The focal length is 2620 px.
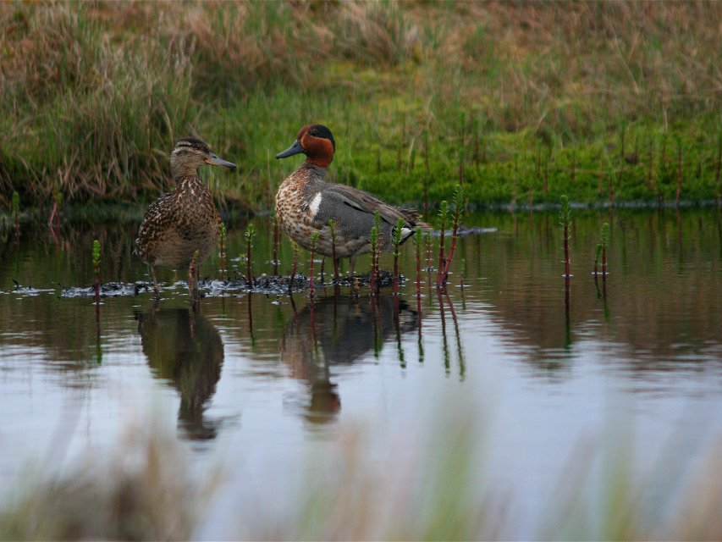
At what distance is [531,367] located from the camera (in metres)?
13.9

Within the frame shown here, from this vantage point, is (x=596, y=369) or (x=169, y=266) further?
(x=169, y=266)

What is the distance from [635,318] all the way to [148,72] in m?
16.1

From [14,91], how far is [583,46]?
36.8ft

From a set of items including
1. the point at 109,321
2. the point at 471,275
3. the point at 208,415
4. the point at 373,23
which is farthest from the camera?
the point at 373,23

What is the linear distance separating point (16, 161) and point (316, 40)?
33.2 feet

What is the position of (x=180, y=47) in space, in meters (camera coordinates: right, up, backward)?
(-2.44, 3.02, -35.49)

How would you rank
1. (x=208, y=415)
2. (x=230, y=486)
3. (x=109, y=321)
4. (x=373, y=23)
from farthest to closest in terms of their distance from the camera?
(x=373, y=23)
(x=109, y=321)
(x=208, y=415)
(x=230, y=486)

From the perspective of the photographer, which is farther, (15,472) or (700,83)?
(700,83)

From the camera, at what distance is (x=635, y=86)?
34.5 m

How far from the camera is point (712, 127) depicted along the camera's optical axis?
109 ft

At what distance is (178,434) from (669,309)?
6313mm

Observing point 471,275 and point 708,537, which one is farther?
point 471,275

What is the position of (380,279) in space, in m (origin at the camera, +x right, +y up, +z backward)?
(0.15, -0.06, -20.53)

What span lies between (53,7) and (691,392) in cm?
2303

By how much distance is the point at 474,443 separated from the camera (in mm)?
7822

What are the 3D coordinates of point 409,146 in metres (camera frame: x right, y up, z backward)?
(0.62, 1.59, -33.53)

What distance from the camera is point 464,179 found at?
3219cm

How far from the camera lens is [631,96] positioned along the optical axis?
113 ft

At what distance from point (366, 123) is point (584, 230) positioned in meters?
8.89

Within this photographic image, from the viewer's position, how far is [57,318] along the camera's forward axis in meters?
17.7

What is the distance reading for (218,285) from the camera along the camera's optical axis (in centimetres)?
2068

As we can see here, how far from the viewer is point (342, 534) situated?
7.40 metres
